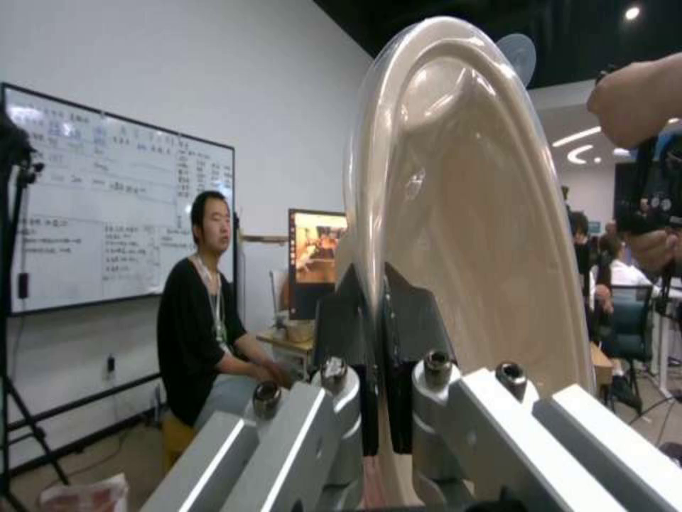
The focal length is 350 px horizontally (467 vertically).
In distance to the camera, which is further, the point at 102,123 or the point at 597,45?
the point at 597,45

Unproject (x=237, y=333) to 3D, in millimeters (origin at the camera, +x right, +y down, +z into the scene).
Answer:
(-554, 300, 1876)

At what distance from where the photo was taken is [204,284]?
1698 millimetres

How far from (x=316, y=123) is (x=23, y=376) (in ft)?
9.912

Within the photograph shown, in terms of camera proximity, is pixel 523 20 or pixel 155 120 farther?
pixel 523 20

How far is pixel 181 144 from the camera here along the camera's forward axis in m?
2.512

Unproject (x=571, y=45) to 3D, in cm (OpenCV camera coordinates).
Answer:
(283.2, -196.6, 418.6)

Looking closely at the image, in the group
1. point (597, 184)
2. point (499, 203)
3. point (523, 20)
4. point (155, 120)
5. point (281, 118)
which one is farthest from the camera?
point (597, 184)

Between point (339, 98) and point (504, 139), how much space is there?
441.8 centimetres

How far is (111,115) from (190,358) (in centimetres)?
131.0

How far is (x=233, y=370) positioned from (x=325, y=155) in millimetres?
2765

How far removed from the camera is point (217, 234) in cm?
175.8

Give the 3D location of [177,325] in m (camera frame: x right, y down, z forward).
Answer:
(-0.770, 0.232, 1.640)

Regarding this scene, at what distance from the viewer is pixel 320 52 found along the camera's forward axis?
13.126ft

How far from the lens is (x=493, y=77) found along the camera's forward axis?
0.536 ft

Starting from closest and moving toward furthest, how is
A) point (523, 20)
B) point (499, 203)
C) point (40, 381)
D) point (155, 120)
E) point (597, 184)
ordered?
point (499, 203) < point (40, 381) < point (155, 120) < point (523, 20) < point (597, 184)

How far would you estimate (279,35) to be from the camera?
3430 millimetres

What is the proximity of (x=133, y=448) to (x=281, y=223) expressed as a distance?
1.898 m

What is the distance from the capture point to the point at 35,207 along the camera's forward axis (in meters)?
1.792

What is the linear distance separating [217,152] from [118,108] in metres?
0.717

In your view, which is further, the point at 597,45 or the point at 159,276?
the point at 597,45

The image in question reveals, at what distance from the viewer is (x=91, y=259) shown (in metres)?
2.025

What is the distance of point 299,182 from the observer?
3.741m
